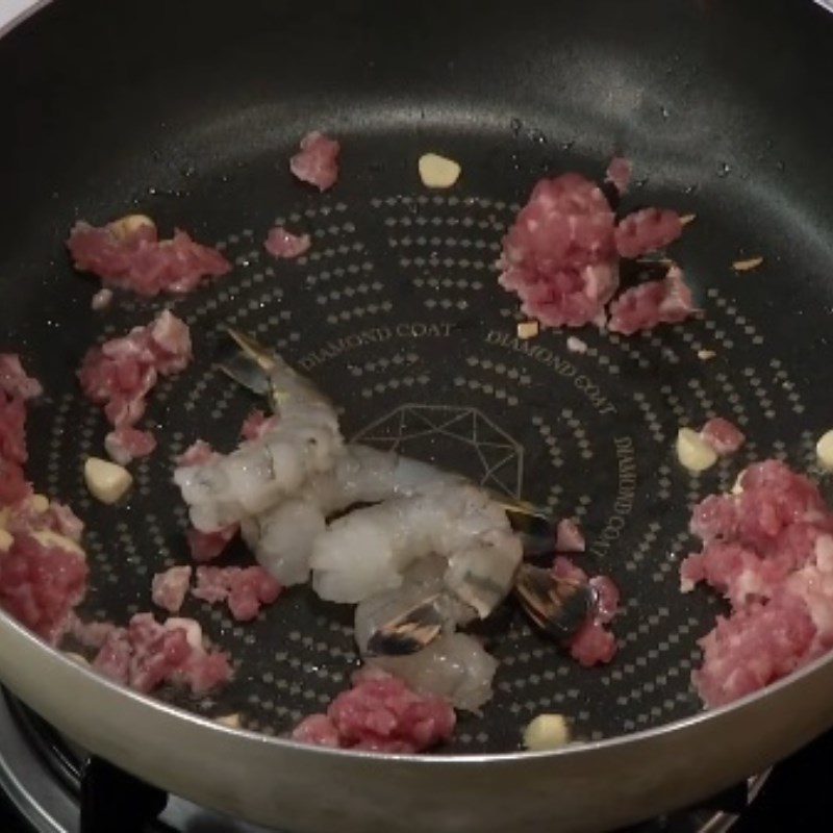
- Estimate, in the real 3D scene, the distance from the chopped garlic piece at (57, 541) to the pink ground meat clump at (587, 255). Use m. Tell me briefly.
- Around 0.157 m.
- Estimate the distance from the camera to the chopped garlic piece at (57, 541). Use m. Tell me briefly.
- Estimated at 0.587 m.
- camera to the pink ground meat clump at (587, 255) distance pls
Use m. Tell me briefly.
- Depth: 0.640 m.
- Let me know the depth of the point at (645, 110). Use m. Tell me briefly.
- Estimated at 0.676 m.
